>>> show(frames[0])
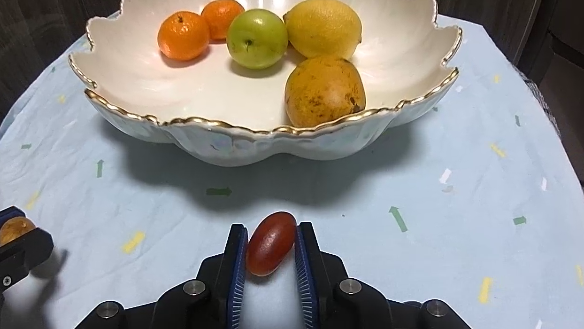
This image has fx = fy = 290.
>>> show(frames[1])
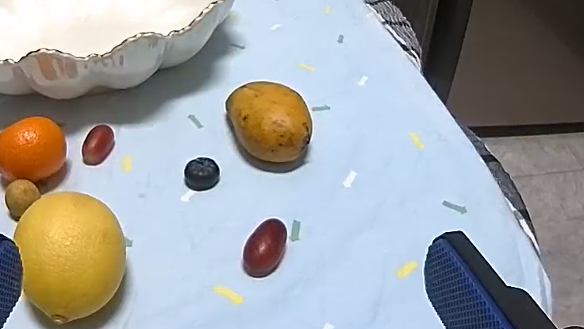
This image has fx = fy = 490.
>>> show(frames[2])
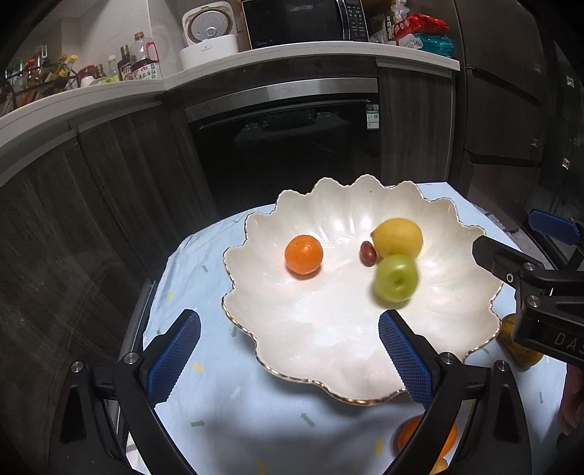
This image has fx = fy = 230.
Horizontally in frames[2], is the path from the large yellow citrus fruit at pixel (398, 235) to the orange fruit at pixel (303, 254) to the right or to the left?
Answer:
left
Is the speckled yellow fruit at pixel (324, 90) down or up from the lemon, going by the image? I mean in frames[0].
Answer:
down
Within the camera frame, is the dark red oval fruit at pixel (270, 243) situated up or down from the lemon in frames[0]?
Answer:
down
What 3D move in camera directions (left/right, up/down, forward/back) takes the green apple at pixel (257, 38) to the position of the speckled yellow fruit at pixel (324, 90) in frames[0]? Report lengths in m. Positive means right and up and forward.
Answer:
(+0.038, -0.051, -0.052)
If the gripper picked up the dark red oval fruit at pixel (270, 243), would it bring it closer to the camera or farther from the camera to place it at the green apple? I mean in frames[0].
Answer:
farther
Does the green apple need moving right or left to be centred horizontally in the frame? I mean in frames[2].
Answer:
left
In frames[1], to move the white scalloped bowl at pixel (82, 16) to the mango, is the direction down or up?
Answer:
down
